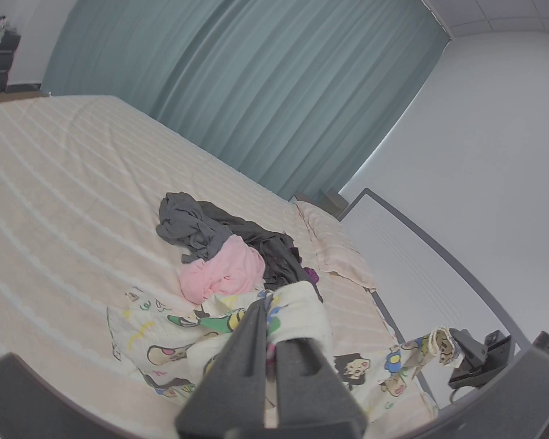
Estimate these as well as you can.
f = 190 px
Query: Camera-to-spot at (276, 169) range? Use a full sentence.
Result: In this image, the depth of the spot at (276, 169) is roughly 1.59 m.
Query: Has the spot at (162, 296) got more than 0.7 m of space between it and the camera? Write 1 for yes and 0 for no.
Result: 0
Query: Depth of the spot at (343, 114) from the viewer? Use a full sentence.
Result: The depth of the spot at (343, 114) is 1.40 m.
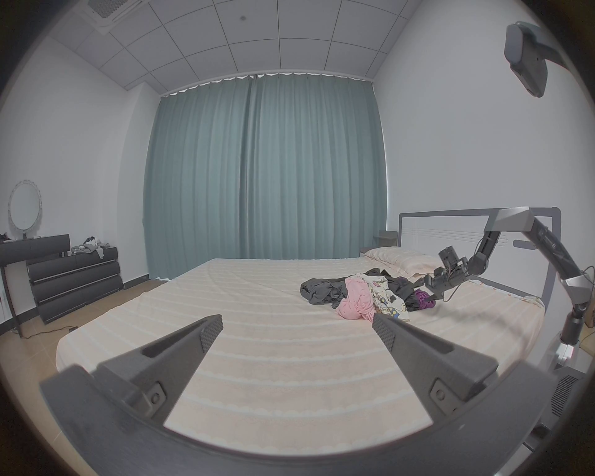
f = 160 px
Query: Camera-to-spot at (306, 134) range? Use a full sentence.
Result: In this image, the depth of the spot at (306, 134) is roughly 1.74 m.
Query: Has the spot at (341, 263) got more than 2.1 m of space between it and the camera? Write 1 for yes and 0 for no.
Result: 0
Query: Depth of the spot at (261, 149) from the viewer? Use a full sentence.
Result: The depth of the spot at (261, 149) is 1.73 m.
